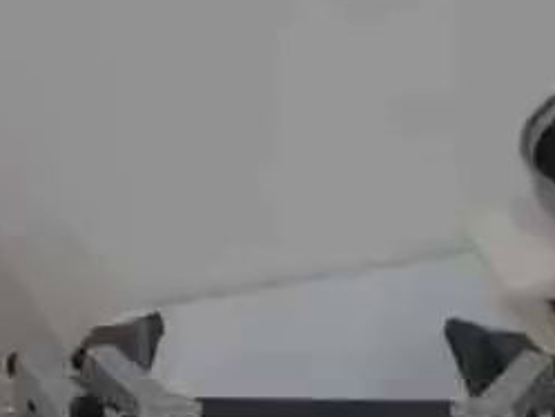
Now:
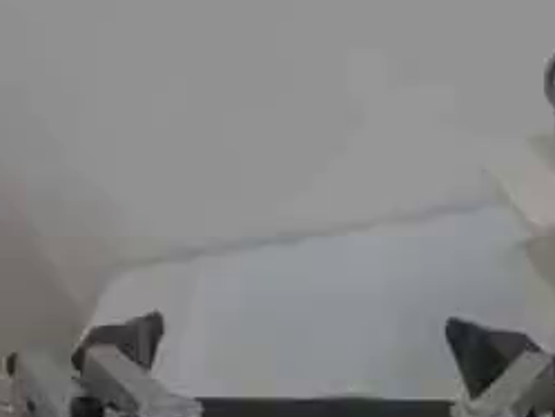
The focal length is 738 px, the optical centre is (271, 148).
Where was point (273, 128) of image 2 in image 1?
[258, 175]
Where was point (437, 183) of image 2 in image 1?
[422, 229]
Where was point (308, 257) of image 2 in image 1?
[294, 303]
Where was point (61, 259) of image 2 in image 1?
[48, 305]
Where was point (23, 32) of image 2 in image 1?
[11, 81]
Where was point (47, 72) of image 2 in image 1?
[35, 120]
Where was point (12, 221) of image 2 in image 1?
out of view
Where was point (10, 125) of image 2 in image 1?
out of view
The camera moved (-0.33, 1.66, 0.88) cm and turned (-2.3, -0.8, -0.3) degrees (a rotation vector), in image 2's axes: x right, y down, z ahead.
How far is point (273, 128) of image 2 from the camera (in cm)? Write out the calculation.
Same point in image 1: (258, 175)
Lens distortion: small
With the camera's turn undone = (258, 175) rotated by (2.3, 0.8, 0.3) degrees = (268, 145)
Shift in y = 145 − 128 = 17 px
Pixels from centre = 145 − 148 = -3 px
Depth = (focal length × move down − pixels from centre × move ahead) / shift = (738 × 1.66 − (-3) × 0.88) / 17 = (1225.08 − (-2.64)) / 17 = 1227.72 / 17 = 72.2 cm
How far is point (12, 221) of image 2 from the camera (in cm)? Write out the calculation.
Same point in image 1: out of view, so can't triangulate
Estimated depth ≈ 80.4 cm
